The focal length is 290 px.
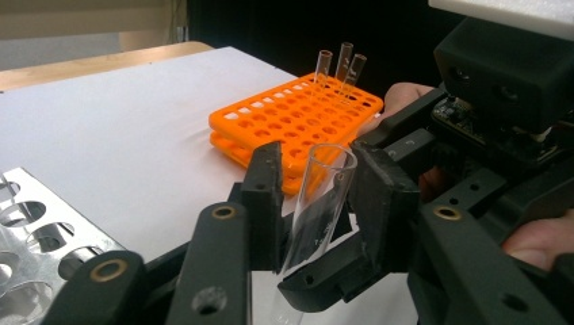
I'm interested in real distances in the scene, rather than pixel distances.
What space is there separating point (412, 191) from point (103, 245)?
147 millimetres

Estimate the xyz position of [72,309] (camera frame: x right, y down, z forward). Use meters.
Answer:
(-0.036, 0.025, 0.049)

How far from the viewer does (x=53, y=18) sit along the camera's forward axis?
129.4 cm

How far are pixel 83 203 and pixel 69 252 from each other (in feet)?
0.425

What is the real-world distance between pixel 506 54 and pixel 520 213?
0.169ft

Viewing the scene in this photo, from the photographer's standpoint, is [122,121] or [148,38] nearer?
[122,121]

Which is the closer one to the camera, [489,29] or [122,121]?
[489,29]

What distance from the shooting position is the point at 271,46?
1311 millimetres

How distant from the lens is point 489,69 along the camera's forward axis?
0.313ft

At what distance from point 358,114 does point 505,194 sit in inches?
11.44

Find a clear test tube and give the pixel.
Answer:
(318, 203)

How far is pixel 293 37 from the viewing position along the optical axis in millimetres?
1216

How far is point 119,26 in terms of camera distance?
5.006ft

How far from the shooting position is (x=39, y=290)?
0.125 meters

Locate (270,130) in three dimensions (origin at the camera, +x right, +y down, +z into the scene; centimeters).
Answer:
(-1.7, -3.3, 30.8)

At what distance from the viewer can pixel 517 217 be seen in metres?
0.096

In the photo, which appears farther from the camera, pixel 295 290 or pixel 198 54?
pixel 198 54

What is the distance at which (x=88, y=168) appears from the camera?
28.2cm
